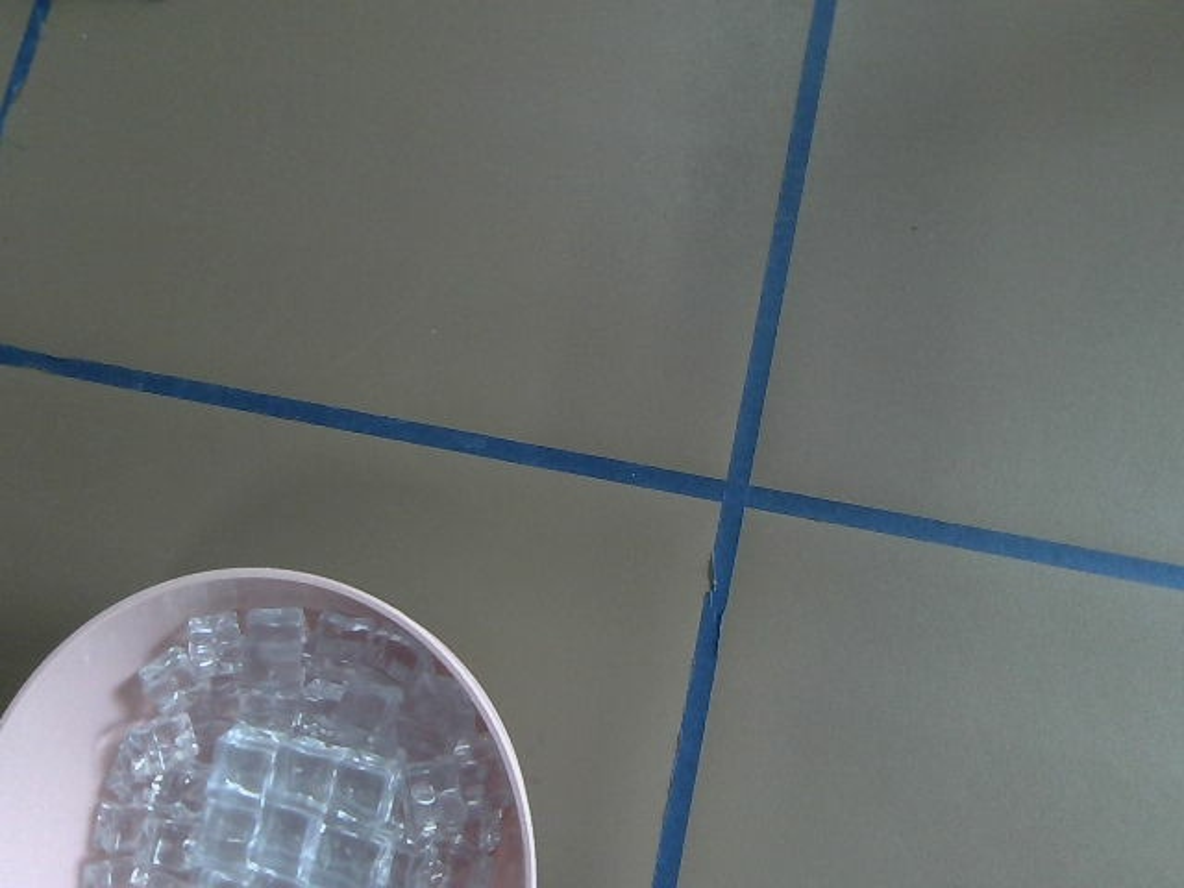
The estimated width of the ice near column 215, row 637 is 0.8 inches.
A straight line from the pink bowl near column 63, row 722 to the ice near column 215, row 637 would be 2.4 inches long.
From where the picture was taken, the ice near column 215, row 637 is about 13.4 inches away.
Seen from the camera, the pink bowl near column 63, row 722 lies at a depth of 12.7 inches.
